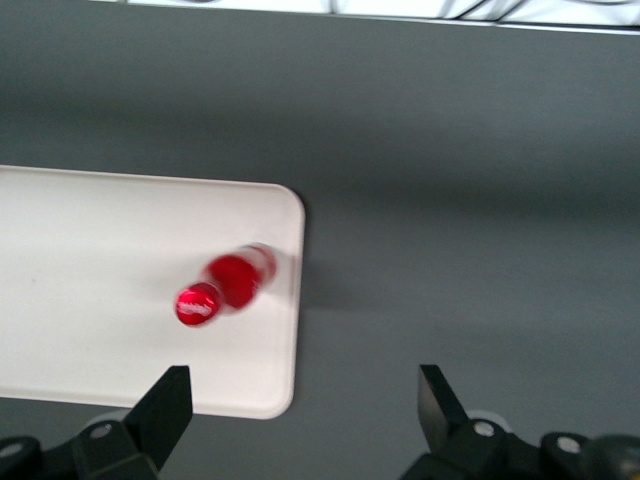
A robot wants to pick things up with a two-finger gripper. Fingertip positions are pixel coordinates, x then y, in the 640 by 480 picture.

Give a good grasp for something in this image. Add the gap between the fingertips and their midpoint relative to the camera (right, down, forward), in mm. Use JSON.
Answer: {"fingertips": [[201, 261], [242, 316]], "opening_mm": 53, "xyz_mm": [-78, 37, 293]}

